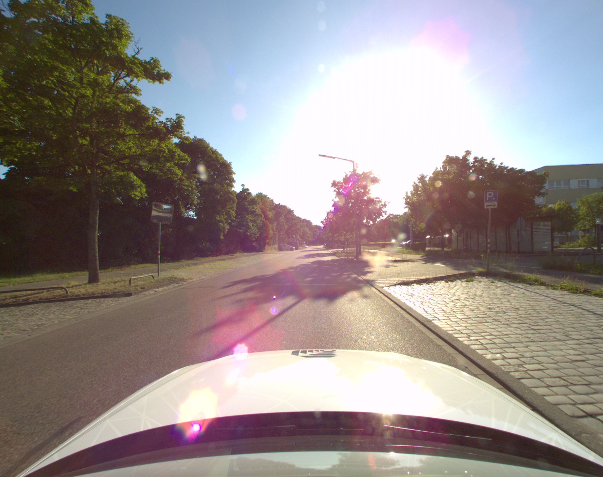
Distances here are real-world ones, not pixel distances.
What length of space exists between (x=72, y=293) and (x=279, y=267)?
10.8 meters

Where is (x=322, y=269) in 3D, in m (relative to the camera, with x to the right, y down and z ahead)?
(1.23, 1.80, 15.93)

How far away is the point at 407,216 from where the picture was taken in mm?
41626

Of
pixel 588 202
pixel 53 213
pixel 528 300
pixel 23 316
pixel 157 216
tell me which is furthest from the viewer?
pixel 588 202

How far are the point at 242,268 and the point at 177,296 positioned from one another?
10.1m

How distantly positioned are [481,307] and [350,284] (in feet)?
15.8

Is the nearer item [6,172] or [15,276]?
[15,276]

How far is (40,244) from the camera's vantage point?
1648cm

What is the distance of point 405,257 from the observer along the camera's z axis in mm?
21739

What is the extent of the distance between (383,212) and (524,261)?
57.4 feet

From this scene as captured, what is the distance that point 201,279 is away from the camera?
43.9 ft

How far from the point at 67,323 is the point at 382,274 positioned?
1089 cm

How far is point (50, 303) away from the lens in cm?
806

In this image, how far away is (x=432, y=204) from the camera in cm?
3258

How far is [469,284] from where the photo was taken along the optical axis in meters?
8.67

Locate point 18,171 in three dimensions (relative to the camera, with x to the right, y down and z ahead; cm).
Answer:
(-1581, -366, 1593)

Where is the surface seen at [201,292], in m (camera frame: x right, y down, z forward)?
(-3.40, 1.83, 9.40)

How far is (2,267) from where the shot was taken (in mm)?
15373

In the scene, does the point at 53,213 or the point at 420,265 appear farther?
the point at 53,213

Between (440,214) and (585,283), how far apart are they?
2124cm

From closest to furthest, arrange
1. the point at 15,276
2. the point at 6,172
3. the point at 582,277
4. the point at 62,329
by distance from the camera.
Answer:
1. the point at 62,329
2. the point at 582,277
3. the point at 15,276
4. the point at 6,172

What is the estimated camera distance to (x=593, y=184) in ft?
187
